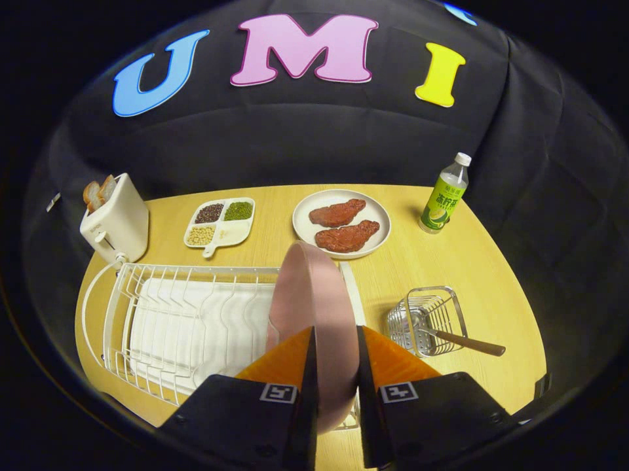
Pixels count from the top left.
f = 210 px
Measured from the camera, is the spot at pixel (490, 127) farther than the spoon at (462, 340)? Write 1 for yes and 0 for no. 1
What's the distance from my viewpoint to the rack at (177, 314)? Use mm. About 281 millimetres.
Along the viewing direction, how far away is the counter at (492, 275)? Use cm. About 33.4 centimetres.
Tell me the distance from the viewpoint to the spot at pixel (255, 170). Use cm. About 55.3 centimetres.
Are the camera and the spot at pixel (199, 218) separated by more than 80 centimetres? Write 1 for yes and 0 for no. 0
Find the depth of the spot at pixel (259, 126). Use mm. About 458 millimetres.
